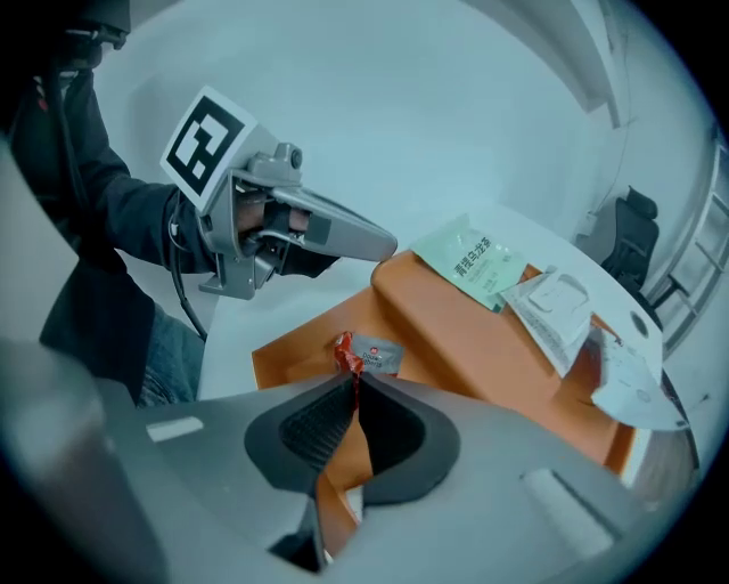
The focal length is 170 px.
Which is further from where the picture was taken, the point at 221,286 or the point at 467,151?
the point at 467,151

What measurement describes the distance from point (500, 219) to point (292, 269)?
1.691ft

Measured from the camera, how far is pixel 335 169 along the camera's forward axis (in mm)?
277

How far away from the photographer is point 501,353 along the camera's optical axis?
92 mm

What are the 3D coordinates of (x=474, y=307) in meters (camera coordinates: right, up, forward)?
(0.089, -0.016, 0.122)

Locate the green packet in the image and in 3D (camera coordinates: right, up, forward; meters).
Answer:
[472, 264], at (0.104, 0.022, 0.146)

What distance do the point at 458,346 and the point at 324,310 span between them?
0.171 m

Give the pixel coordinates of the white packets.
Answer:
[557,310]

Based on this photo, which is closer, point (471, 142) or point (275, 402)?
point (275, 402)

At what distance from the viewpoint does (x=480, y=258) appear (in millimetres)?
147

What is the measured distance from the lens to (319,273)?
187mm

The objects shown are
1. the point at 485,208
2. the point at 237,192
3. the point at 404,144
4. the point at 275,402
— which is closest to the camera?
the point at 275,402

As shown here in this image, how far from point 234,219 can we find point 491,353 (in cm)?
18.6

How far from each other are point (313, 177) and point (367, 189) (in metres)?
0.109

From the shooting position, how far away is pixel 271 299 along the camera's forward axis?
256 mm

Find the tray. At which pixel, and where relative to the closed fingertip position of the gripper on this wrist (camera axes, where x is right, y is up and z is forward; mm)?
(480, 341), offset (88, 16, -5)

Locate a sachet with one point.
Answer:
(373, 356)

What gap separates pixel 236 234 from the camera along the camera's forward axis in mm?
94

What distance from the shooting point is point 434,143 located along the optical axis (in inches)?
11.52

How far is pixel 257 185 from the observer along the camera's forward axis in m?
0.087

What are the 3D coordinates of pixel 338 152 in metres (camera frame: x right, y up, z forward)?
(-0.041, 0.240, 0.259)
